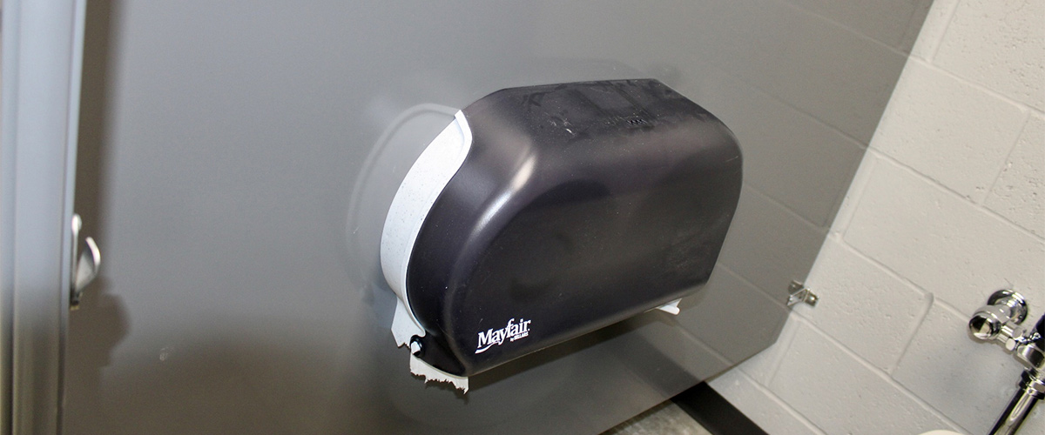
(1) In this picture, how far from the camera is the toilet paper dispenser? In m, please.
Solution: The camera sees the toilet paper dispenser at a depth of 1.26 m.
